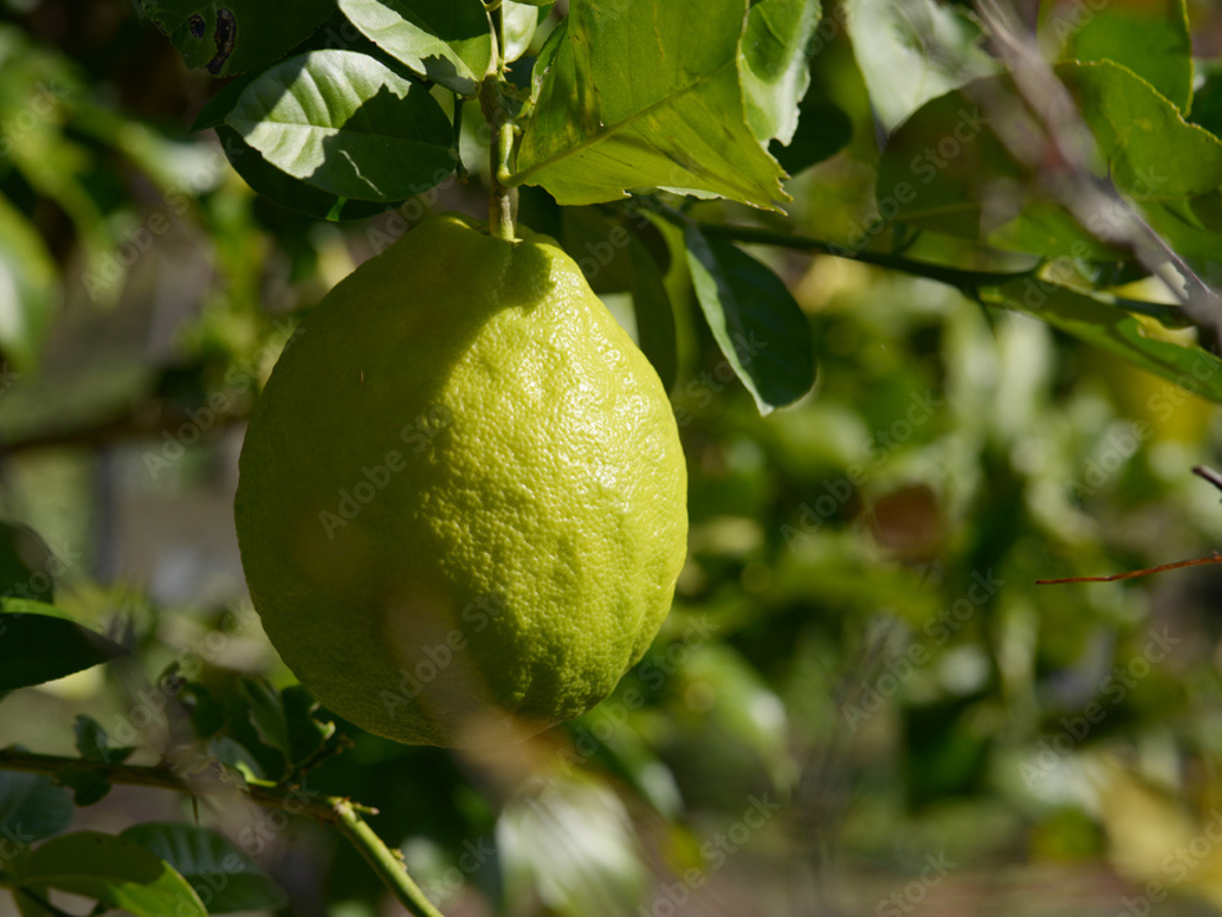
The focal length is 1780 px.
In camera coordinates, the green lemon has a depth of 34.2 centimeters.
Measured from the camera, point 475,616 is 34.2 centimeters away.
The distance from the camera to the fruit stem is 36.0 centimeters.
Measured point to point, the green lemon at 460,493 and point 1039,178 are 17.2 centimeters apart.
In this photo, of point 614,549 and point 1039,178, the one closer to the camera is point 614,549.
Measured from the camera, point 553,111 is 33.8 centimeters away.
